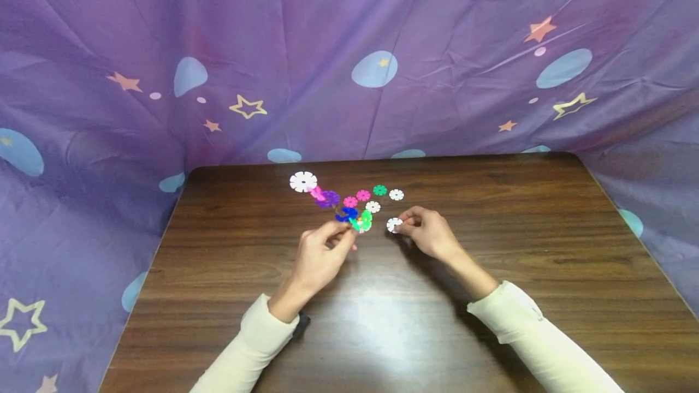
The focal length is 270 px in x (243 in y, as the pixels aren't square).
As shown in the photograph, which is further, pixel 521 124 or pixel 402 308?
pixel 521 124

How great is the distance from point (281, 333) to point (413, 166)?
20.24 inches

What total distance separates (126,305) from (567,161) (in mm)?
1030

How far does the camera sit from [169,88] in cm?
39.3

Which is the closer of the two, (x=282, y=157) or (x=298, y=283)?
(x=298, y=283)

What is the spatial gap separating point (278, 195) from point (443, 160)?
43.3 centimetres

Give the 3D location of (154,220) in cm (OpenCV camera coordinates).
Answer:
(-41.4, 5.6, 59.6)

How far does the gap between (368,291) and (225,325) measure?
0.878ft

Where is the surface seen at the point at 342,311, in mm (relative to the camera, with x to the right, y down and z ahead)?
(4, 230, 489)

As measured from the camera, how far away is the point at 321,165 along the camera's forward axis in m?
0.719

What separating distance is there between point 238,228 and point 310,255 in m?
0.297

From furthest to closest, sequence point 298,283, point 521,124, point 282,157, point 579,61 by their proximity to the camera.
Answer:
point 282,157
point 521,124
point 579,61
point 298,283

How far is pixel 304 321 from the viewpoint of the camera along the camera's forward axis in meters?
0.444

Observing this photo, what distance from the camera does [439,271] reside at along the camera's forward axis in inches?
20.75

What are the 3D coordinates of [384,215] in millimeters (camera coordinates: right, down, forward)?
(97, 43, 592)

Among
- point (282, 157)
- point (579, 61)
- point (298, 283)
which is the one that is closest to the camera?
point (298, 283)

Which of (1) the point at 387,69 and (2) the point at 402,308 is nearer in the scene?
(1) the point at 387,69

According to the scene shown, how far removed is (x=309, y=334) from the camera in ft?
1.537

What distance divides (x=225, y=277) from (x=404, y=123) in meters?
0.497

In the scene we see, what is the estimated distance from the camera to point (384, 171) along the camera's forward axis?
0.686 meters

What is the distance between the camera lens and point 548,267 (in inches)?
20.11

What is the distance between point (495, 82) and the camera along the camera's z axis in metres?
0.443

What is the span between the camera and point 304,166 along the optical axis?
0.719 m
